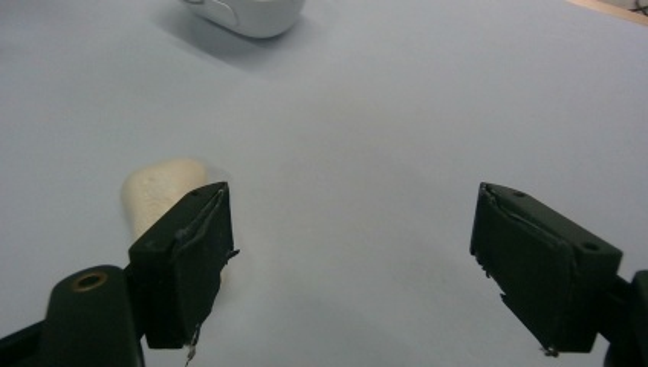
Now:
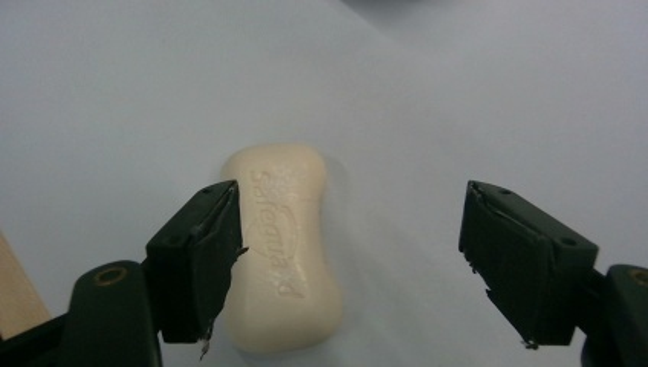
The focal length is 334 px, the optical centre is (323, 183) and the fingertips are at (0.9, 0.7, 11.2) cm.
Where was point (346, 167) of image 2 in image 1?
[229, 172]
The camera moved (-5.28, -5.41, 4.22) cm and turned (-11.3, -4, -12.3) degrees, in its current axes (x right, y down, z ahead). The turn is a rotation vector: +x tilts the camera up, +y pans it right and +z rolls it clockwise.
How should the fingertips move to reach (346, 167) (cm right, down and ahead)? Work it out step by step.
Same point in image 1: (229, 172)
Lens distortion: small
Corrected for the turn = (229, 172) rotated by (11.3, 4, 12.3) degrees = (263, 88)
Parallax in x = 263 - 346 = -83 px
Pixels from centre = 263 - 323 = -60 px
Depth = (focal length × move right - pixels from centre × move ahead) / parallax = (334 × (-5.28) - (-60) × 4.22) / (-83) = (-1763.52 - (-253.2)) / (-83) = -1510.32 / (-83) = 18.2 cm
Right of the camera = (x - centre x) × depth / focal length = (346 - 323) × 18.2 / 334 = 1.3 cm
Down from the camera = (y - centre y) × depth / focal length = (167 - 183) × 18.2 / 334 = -0.9 cm
Offset = (right, down, depth) - fingertips = (1.3, -0.9, 18.2) - (0.9, 0.7, 11.2) = (0.4, -1.6, 7.0) cm
Between the fingers? no
